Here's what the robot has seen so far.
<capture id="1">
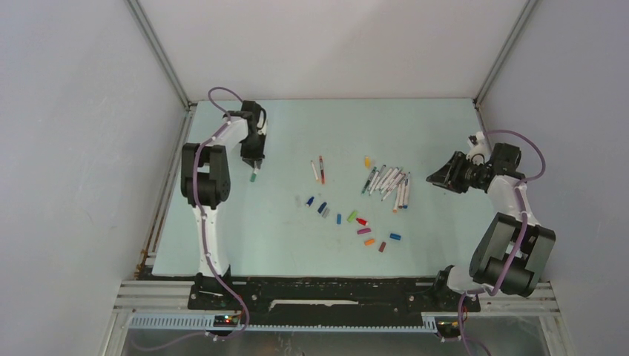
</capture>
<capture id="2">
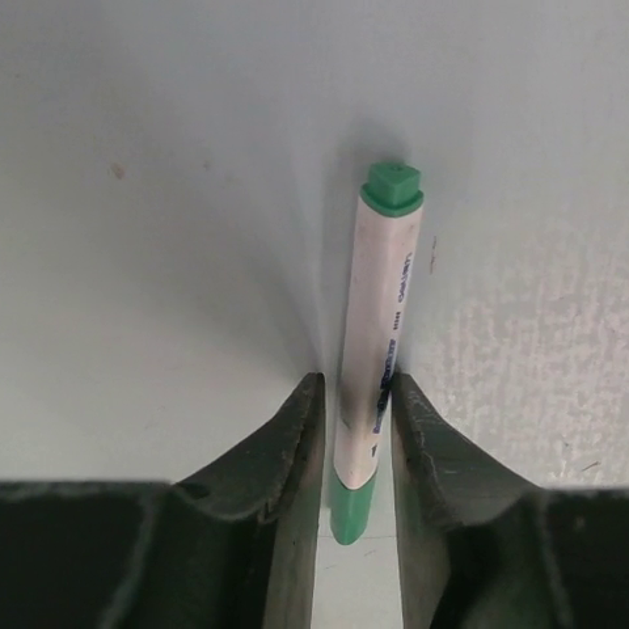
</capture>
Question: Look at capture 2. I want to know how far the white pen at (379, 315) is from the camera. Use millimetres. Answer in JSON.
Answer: {"answer_mm": 129}

